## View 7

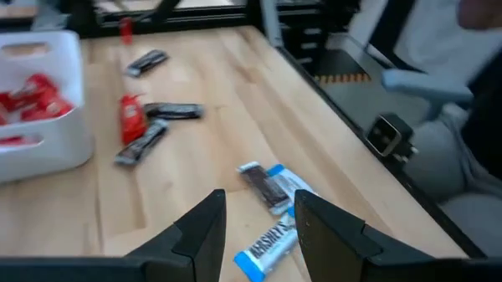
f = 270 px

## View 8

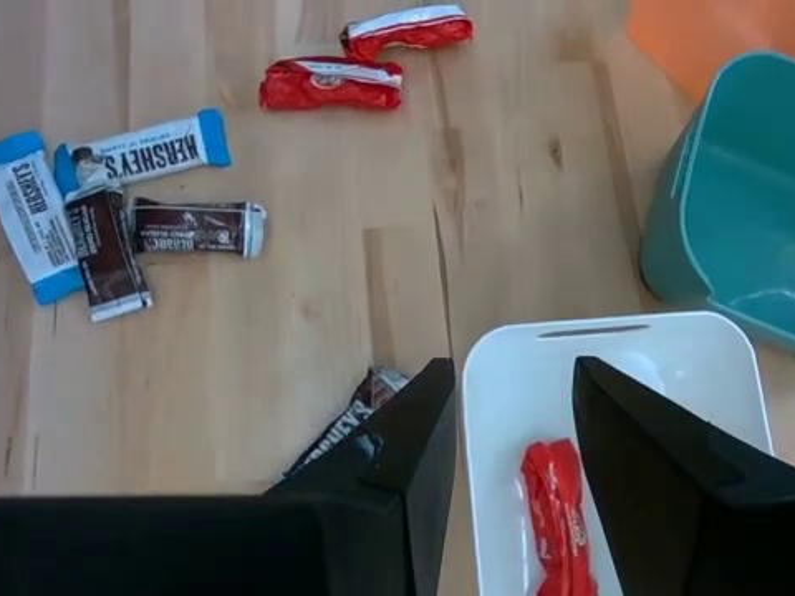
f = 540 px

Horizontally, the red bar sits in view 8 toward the right.
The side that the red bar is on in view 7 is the left.
